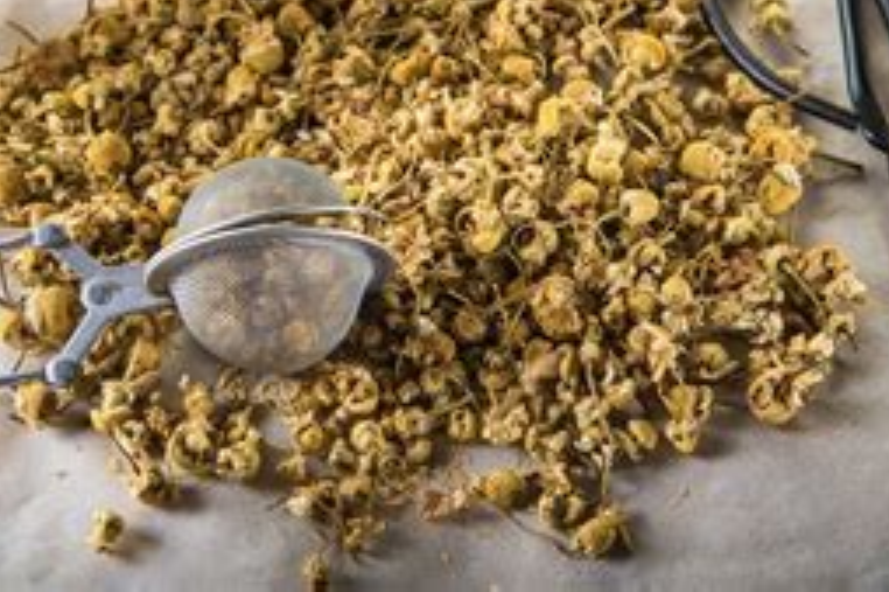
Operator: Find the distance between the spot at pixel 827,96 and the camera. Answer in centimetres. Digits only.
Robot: 60.0
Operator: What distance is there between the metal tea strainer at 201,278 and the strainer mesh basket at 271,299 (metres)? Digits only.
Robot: 0.014
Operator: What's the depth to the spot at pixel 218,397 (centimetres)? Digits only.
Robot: 56.6
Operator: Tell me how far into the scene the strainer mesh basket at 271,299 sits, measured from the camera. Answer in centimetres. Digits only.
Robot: 55.2
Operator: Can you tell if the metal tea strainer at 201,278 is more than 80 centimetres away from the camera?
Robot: no
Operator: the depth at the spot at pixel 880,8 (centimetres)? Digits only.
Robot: 60.6
